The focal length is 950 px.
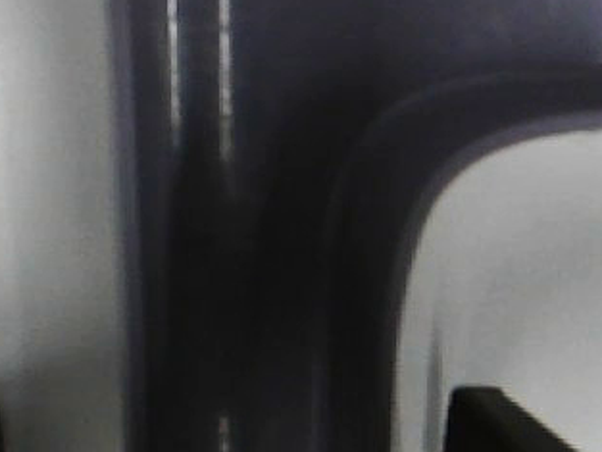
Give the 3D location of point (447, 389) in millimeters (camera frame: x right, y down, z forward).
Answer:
(19, 21, 127)

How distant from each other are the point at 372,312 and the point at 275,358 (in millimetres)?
14

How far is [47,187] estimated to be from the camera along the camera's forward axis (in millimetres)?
107

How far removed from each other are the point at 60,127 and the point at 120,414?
38 millimetres

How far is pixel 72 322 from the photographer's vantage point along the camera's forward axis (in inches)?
4.46

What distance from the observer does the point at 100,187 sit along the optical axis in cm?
10.9

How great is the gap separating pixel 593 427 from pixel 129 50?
0.081 metres

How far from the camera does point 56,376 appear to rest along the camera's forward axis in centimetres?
11.5

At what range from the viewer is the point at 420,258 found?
121 millimetres

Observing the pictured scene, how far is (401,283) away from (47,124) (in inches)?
1.90

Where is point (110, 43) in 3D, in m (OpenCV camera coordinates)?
(-0.021, -0.021, 0.105)

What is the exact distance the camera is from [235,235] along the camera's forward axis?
116 millimetres

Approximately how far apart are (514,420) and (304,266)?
0.030 metres

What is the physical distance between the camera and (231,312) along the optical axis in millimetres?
118

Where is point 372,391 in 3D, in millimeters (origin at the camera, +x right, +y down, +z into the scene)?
(9, 22, 125)

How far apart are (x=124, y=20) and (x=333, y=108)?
0.090 ft

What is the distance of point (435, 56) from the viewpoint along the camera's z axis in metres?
0.117

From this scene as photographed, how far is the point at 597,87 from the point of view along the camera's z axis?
0.122m
